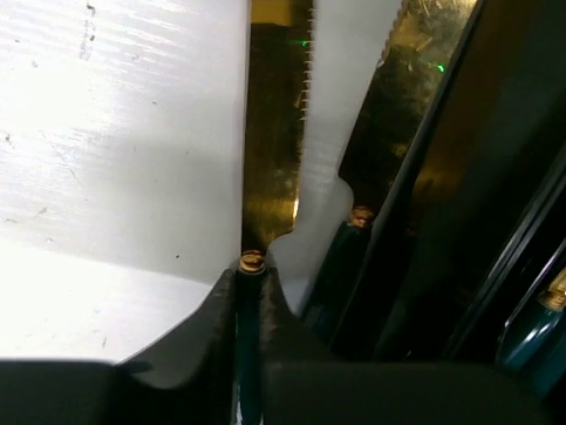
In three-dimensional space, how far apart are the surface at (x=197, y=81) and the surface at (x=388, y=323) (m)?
about 0.102 m

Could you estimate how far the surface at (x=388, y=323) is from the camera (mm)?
about 159 mm

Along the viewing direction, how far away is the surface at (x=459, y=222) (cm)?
about 14.1 cm

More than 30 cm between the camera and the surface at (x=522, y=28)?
no

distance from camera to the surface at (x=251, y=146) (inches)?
about 4.9 in

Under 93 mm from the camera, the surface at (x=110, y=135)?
no

